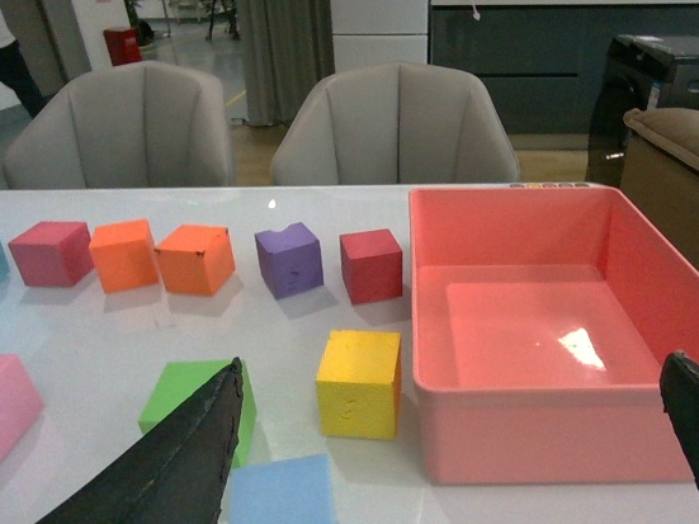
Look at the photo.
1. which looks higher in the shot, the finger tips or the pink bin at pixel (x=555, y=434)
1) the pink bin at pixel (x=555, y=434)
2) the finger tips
2
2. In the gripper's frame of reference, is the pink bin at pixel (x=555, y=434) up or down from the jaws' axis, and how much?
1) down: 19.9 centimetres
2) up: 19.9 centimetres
1
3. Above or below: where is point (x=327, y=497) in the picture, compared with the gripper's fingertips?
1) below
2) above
1
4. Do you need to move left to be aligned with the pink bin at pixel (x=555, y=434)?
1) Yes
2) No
2
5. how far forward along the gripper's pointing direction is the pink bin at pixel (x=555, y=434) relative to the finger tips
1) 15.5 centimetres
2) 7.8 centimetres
1
